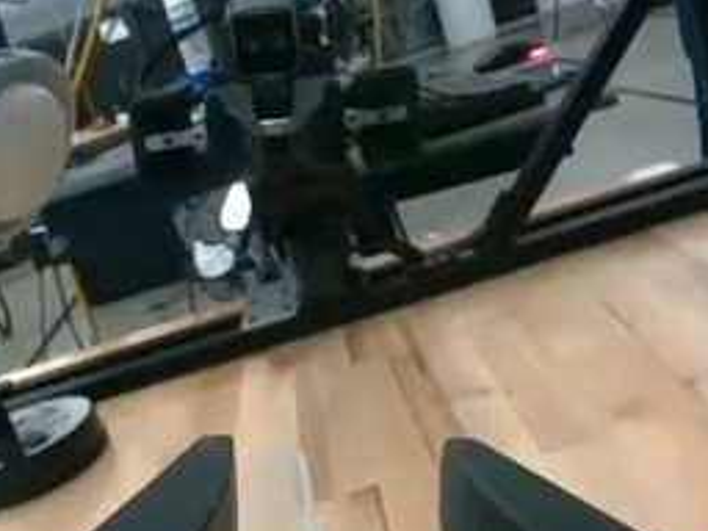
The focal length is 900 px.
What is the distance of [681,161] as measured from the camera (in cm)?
62.2

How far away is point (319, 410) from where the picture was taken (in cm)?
45.4

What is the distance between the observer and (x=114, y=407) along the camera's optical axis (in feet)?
1.730

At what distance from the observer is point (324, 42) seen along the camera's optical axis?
0.551 m

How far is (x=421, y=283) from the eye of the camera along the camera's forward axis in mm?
566

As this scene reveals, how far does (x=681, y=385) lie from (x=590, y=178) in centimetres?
27.8

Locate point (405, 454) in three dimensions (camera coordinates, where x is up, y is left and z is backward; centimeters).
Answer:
(-8.4, -2.2, -39.7)

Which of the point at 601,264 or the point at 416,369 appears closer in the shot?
the point at 416,369

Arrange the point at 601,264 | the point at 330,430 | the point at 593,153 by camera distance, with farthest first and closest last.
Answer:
the point at 593,153 → the point at 601,264 → the point at 330,430

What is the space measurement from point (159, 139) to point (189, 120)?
2.2 centimetres

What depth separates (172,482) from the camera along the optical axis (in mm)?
89

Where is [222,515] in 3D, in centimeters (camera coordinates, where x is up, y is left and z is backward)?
(-2.4, 1.3, -8.3)

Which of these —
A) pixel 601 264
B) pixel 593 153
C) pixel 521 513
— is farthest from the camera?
pixel 593 153

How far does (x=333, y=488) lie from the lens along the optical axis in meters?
0.389

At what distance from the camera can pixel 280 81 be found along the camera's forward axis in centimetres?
54.5

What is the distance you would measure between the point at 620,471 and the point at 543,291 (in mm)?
172

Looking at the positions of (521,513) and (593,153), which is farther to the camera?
(593,153)

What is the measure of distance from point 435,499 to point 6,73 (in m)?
0.353

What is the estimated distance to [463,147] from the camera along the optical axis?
75.7 cm

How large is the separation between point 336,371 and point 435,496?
136 mm

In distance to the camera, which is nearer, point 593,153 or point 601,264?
point 601,264

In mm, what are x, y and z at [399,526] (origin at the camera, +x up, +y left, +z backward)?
(-104, -17, -353)

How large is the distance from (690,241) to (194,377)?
29.3cm
